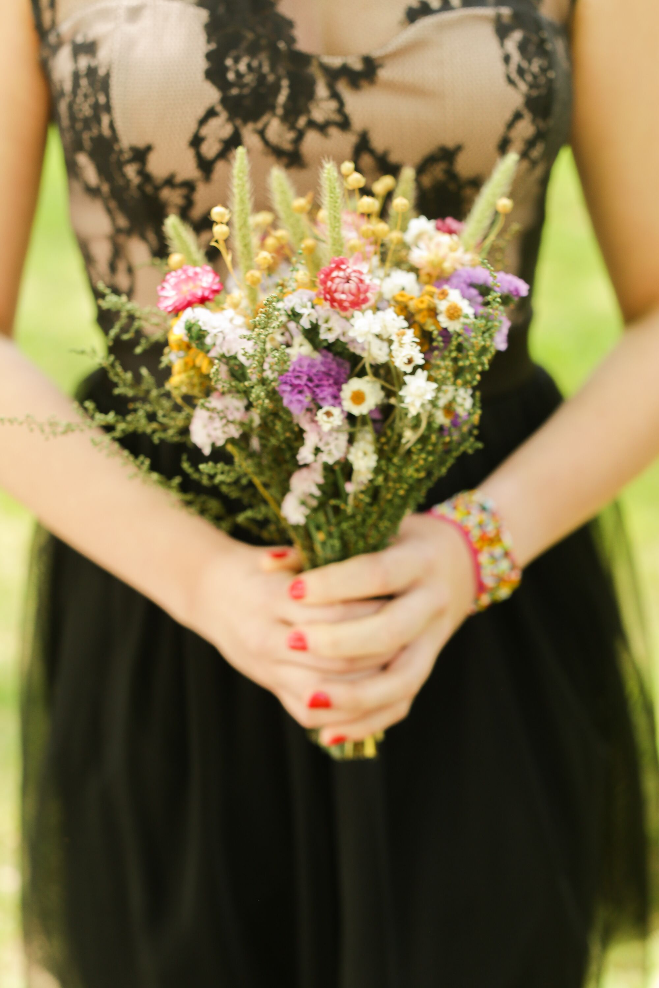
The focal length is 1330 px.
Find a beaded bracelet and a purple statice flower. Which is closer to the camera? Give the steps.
Beaded bracelet: pixel (483, 545), depth ≈ 82.0 cm
Purple statice flower: pixel (484, 282), depth ≈ 68.8 cm
Depths: 68.8 < 82.0
Closer: purple statice flower
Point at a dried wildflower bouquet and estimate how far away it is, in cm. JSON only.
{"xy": [319, 356], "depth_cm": 66.9}
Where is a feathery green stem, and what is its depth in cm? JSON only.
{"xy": [489, 202], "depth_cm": 71.6}
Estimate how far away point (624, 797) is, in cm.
98.9
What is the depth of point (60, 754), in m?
0.916
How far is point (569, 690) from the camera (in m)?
0.927
